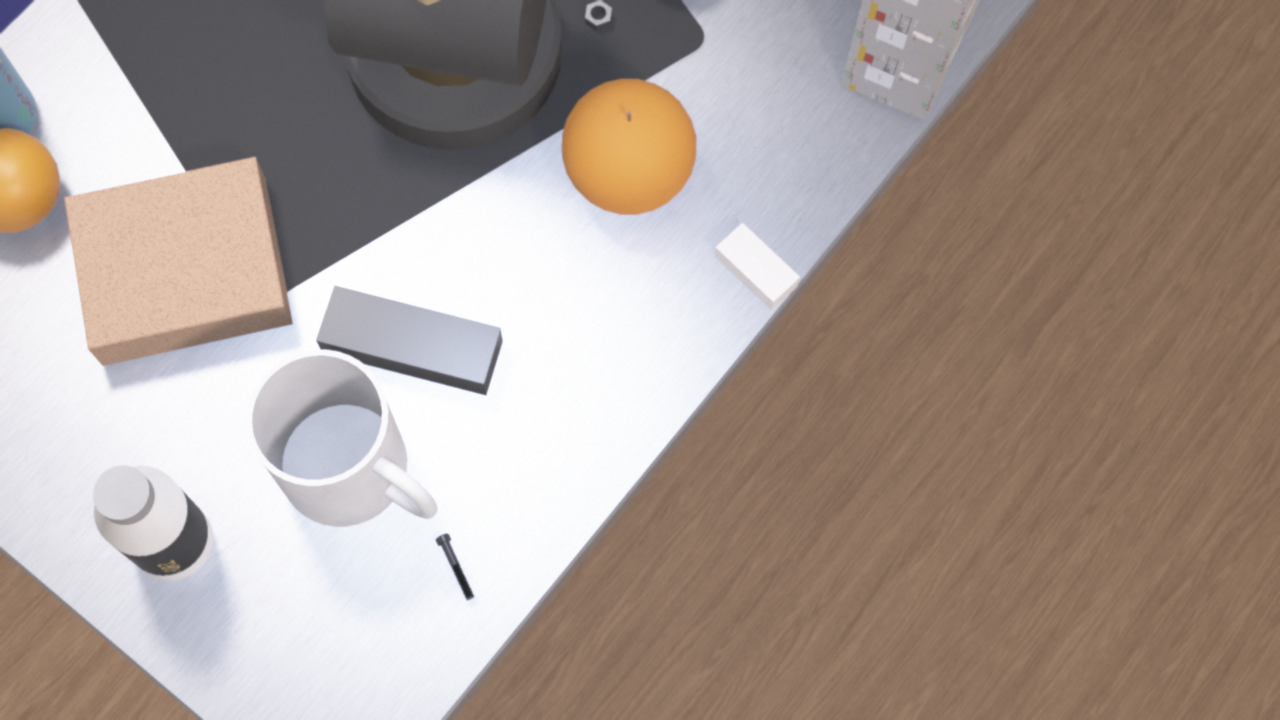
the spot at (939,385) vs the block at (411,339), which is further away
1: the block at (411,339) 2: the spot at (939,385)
2
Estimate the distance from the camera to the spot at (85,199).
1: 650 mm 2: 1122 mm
2
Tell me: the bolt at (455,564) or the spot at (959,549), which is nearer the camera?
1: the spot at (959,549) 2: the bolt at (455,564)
2
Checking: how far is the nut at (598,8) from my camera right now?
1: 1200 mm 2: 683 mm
1
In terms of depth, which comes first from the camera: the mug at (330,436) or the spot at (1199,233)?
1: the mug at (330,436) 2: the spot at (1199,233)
1
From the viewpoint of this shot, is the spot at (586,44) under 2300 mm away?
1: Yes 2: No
1
